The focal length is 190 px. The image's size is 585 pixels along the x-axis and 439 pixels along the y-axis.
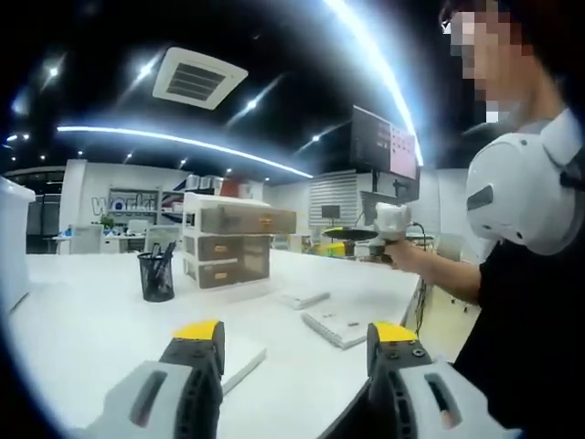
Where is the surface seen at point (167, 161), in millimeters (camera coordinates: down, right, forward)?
(-1924, -3477, 4106)

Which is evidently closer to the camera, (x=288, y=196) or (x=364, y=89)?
(x=364, y=89)

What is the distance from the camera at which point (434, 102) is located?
1.806m

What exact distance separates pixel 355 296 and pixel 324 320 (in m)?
0.178

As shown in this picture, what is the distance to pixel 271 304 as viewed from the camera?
394mm

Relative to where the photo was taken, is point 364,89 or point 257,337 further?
point 364,89

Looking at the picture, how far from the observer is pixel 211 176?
4.981 meters

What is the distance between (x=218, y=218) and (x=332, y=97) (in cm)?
281.2

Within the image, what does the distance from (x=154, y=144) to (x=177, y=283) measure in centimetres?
454.2

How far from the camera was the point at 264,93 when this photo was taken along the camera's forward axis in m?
2.194

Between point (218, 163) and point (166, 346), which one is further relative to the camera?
point (218, 163)

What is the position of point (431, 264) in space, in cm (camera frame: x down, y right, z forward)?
(7.1, 29.9, 34.5)

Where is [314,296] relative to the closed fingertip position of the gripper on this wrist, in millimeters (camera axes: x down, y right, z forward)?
(92, 44, 287)

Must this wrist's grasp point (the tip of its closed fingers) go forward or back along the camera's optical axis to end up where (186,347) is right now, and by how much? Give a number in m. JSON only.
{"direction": "back", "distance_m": 0.052}

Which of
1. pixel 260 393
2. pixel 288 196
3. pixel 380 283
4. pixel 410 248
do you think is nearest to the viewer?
pixel 260 393

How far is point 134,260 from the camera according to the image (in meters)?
0.658

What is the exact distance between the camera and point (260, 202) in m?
0.588

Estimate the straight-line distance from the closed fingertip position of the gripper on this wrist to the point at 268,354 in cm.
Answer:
14.6

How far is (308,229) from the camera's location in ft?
18.200

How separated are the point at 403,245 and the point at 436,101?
3.021 meters

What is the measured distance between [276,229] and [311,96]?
2700mm

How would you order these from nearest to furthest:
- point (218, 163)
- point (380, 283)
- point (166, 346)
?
point (166, 346) < point (380, 283) < point (218, 163)

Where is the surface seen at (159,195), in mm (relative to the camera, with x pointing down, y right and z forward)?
(-964, -3530, 3996)

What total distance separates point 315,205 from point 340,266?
4936mm

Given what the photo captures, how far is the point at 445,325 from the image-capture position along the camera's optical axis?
4.501 feet

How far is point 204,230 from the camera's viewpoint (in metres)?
0.423

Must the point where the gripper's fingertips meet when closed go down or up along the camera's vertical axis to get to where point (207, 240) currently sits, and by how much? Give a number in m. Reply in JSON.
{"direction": "up", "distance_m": 0.030}
